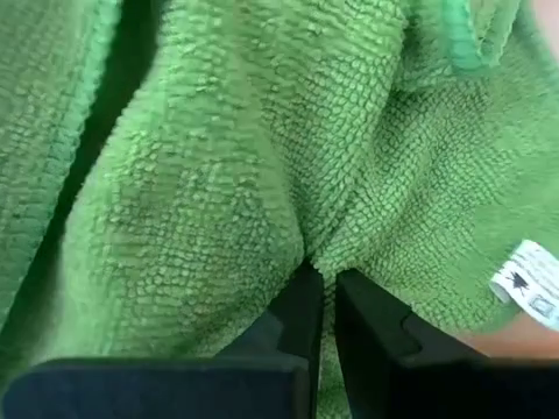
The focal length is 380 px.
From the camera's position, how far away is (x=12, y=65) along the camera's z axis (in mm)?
83

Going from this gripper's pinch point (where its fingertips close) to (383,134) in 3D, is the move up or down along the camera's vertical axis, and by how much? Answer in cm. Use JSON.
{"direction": "up", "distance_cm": 4.1}

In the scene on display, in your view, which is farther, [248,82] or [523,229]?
[523,229]

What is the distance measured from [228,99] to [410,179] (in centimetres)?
5.3

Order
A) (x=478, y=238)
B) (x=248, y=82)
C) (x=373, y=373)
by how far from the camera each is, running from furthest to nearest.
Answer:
(x=478, y=238)
(x=248, y=82)
(x=373, y=373)

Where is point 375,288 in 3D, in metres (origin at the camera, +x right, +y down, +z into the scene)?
(0.022, 0.018, 0.086)

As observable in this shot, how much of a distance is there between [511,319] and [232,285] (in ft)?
0.291

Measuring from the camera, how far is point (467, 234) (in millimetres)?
107

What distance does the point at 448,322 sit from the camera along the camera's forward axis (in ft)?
0.365

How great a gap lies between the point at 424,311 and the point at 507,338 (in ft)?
0.123

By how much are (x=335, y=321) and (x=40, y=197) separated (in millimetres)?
76

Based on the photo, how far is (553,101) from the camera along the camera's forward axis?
0.104 m

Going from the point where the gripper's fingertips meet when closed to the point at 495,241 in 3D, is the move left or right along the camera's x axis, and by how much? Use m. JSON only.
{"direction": "right", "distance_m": 0.050}

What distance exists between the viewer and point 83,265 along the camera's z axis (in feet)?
0.275

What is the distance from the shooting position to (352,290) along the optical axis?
0.085 meters

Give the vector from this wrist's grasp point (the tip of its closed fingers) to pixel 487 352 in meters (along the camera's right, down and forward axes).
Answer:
(0.055, 0.027, 0.012)

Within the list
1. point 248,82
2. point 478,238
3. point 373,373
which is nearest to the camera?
point 373,373

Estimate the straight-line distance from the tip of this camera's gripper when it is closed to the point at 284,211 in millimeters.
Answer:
28

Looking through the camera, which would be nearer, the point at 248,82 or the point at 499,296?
the point at 248,82

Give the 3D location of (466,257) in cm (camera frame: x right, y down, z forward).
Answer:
(5.5, 1.4, 10.8)

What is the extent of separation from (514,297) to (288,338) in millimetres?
78

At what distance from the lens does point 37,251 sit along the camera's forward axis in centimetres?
9.5

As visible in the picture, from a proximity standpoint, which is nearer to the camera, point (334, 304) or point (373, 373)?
point (373, 373)

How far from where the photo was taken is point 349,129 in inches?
3.60

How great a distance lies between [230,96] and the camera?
83 mm

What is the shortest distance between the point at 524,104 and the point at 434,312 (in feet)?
0.214

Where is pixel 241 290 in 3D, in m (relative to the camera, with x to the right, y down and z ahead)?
(-0.010, 0.021, 0.097)
